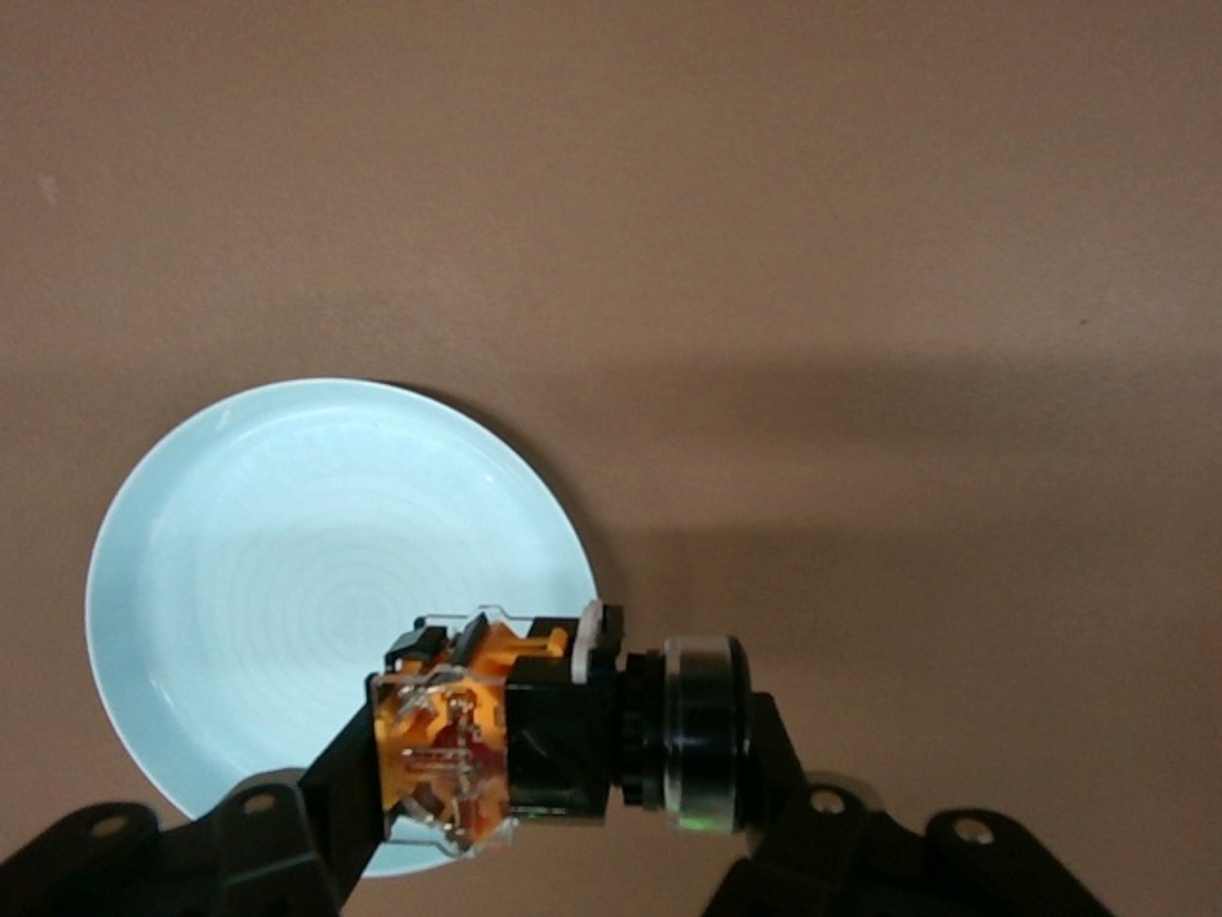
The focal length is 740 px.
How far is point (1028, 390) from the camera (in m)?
0.261
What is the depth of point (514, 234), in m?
0.258
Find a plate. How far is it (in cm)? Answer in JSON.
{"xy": [316, 514], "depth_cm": 26.8}
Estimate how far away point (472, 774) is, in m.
0.126
